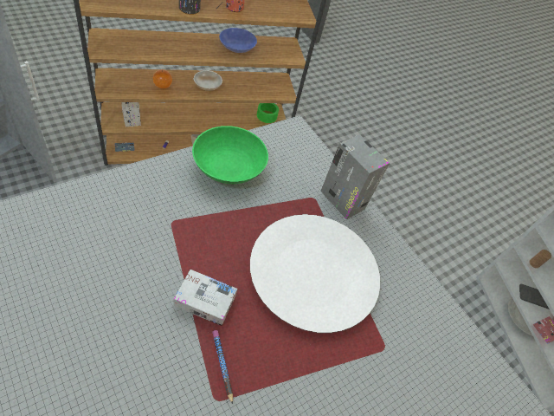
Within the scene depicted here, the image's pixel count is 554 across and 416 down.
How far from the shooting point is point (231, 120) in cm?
207.6

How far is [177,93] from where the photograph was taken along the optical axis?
185.1cm

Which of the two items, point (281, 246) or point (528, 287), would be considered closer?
point (281, 246)

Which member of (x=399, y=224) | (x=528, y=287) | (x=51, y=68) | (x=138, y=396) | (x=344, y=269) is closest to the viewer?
(x=138, y=396)

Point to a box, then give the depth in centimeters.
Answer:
[205,297], 80.5 centimeters

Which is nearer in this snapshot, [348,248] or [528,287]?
[348,248]

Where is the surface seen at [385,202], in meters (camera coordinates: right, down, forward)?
(0.532, -0.028, 2.202)

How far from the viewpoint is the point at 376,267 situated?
924 mm

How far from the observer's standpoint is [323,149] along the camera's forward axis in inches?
44.57

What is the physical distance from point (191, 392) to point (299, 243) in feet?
1.18

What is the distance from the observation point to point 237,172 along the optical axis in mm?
1030

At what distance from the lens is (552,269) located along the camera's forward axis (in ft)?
5.73

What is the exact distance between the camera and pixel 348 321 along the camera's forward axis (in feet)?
2.76

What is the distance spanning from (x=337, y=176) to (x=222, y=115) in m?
1.23

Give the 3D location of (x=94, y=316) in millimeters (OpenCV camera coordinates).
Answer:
(-316, 188, 779)

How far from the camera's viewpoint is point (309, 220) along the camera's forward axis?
3.180ft

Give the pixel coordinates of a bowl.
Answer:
(229, 154)

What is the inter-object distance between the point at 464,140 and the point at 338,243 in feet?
6.42

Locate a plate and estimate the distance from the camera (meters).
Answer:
(315,273), 0.904 meters

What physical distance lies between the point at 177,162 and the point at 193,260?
0.850 ft
